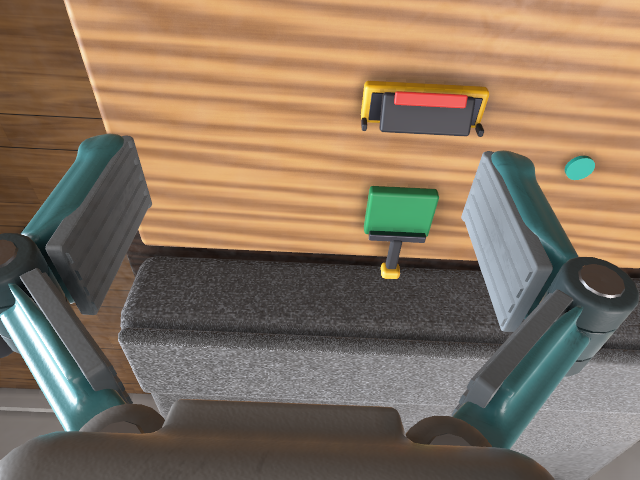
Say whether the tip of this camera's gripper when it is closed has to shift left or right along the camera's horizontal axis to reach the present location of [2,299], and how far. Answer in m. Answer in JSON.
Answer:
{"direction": "left", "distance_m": 0.059}

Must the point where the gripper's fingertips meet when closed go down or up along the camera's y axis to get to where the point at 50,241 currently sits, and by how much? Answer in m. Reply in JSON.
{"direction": "down", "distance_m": 0.019}

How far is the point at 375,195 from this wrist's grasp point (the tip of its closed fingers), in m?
0.66

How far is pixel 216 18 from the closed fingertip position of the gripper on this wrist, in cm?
56.3

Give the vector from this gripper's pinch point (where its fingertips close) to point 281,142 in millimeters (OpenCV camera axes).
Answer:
(-59, -139, 605)

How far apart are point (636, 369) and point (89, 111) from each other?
1.84 meters

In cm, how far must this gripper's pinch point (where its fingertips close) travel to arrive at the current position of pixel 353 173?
65.5

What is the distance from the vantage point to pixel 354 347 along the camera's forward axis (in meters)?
1.27

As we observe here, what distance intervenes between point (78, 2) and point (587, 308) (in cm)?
70.7

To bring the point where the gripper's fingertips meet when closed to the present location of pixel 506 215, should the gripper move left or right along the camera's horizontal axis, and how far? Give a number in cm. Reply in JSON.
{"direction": "right", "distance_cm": 4.9}

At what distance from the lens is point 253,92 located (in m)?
0.68

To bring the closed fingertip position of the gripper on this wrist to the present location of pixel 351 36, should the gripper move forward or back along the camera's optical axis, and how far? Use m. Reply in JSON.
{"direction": "forward", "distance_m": 0.485}

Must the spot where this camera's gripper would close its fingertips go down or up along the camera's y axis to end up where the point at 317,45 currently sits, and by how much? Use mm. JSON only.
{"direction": "up", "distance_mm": 250}

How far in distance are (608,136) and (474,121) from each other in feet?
0.75

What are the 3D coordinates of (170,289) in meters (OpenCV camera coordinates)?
(-0.452, 0.150, 1.381)

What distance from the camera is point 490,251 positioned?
118 millimetres

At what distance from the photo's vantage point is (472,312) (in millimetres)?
1368

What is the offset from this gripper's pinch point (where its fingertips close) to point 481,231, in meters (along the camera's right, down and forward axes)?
(0.048, 0.016, -0.010)

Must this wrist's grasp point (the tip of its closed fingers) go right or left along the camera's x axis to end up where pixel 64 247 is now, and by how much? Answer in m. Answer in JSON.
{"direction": "left", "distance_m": 0.050}

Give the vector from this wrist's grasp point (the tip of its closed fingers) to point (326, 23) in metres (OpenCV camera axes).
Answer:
(0.012, -0.270, 0.473)
